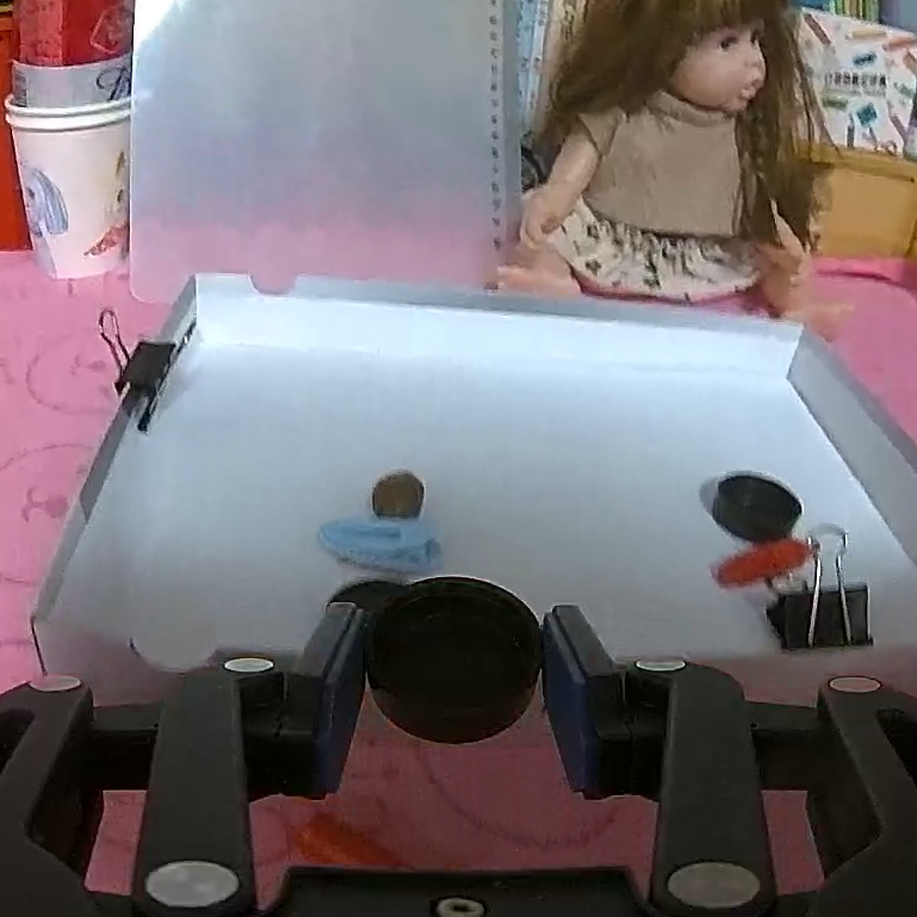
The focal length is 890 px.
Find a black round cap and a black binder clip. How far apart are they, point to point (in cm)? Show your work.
Black round cap: pixel (453, 652), depth ~ 15.9 cm
Black binder clip: pixel (818, 615), depth ~ 26.9 cm
Offset across the image ~ 12.0 cm
Depth offset = 26.9 - 15.9 = 11.0 cm
Straight-line distance = sqrt(offset across the image**2 + depth offset**2) = sqrt(12.0**2 + 11.0**2) = 16.3 cm
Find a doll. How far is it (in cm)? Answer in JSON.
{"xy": [686, 185], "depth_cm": 50.7}
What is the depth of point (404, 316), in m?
0.406
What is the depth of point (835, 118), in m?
0.589
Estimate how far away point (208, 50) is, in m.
0.446
